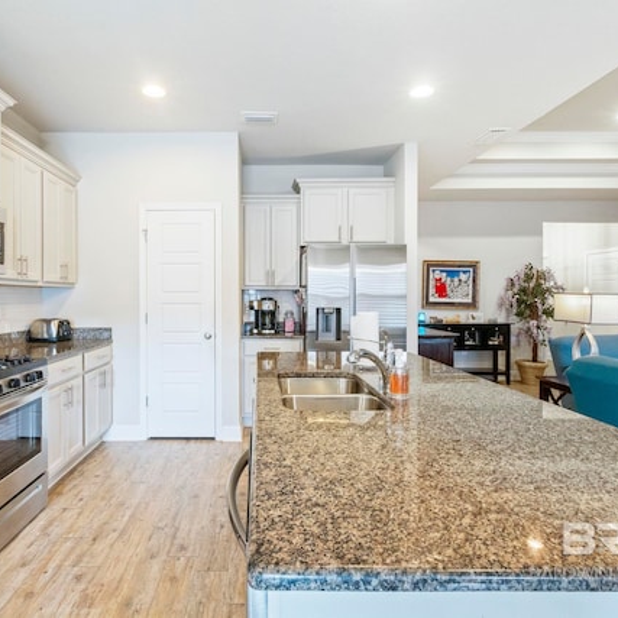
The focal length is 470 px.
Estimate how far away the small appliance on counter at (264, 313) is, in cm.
486.7
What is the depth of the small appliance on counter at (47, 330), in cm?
367.4
